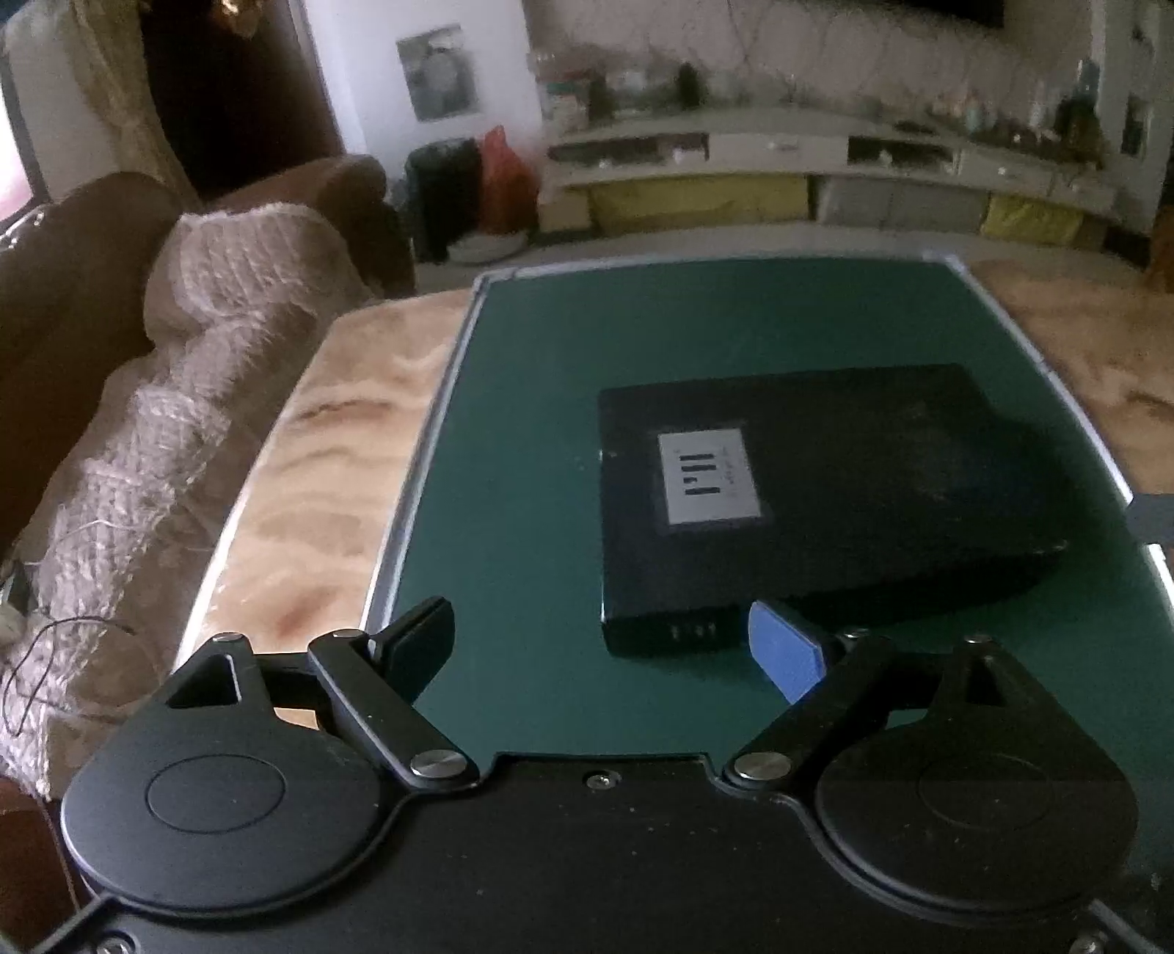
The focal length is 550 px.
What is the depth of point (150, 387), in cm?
73.0
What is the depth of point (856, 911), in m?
0.036
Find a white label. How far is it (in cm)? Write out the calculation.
Location: (706, 465)
Edges: (664, 481), (750, 471)
Span in the image = sqrt((750 - 664)**2 + (481 - 471)**2) = 87 px
Real span ~ 4.6 cm
Distance = focal length * real span / span in the image = 550 * 4.6 / 87 = 29.1 cm
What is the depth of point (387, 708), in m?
0.071
